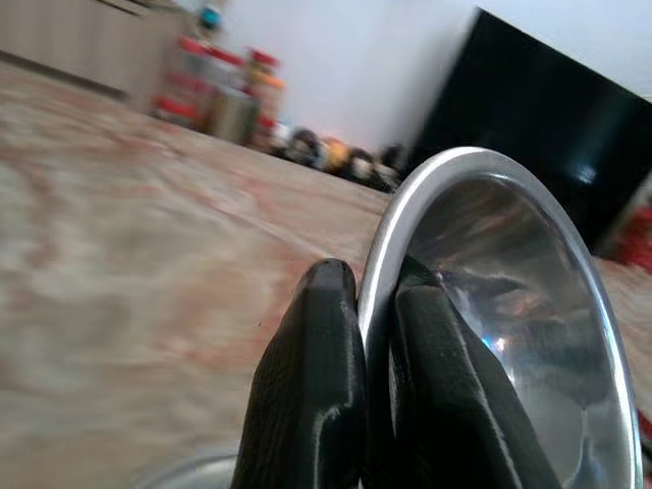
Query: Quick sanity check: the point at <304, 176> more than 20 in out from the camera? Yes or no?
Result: Yes
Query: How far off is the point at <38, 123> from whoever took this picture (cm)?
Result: 54.0 cm
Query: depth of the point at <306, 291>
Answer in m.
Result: 0.075 m
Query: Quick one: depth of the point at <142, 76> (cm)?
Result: 91.3 cm
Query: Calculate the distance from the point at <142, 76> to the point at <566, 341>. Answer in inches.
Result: 39.4 in
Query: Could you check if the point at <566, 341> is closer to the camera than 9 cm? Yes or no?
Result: No
